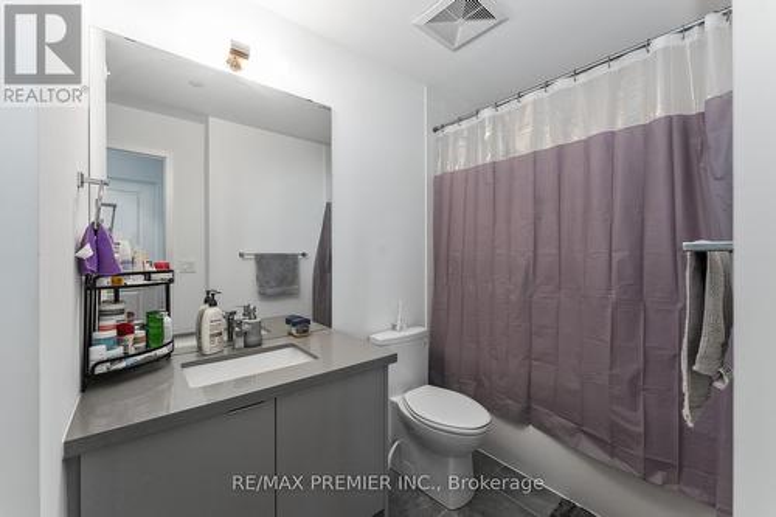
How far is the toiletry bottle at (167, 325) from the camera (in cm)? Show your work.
Opposite edges: (167, 312), (167, 343)
Physical size ~ 11.5 cm
Apparent size = 343 - 312 = 31 px
Focal length ~ 320 px
Distance = focal length * physical size / apparent size = 320 * 11.5 / 31 = 118.7 cm
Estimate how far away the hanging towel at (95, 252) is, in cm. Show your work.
Opposite edges: (98, 222), (98, 275)
Physical size ~ 14.4 cm
Apparent size = 275 - 222 = 53 px
Distance = focal length * physical size / apparent size = 320 * 14.4 / 53 = 86.9 cm
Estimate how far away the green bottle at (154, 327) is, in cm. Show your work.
Opposite edges: (154, 310), (155, 348)
Physical size ~ 13.6 cm
Apparent size = sqrt((155 - 154)**2 + (348 - 310)**2) = 38 px
Distance = focal length * physical size / apparent size = 320 * 13.6 / 38 = 114.5 cm
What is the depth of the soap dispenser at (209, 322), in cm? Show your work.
Opposite edges: (211, 289), (210, 354)
Physical size ~ 26.2 cm
Apparent size = sqrt((211 - 210)**2 + (354 - 289)**2) = 65 px
Distance = focal length * physical size / apparent size = 320 * 26.2 / 65 = 129.0 cm
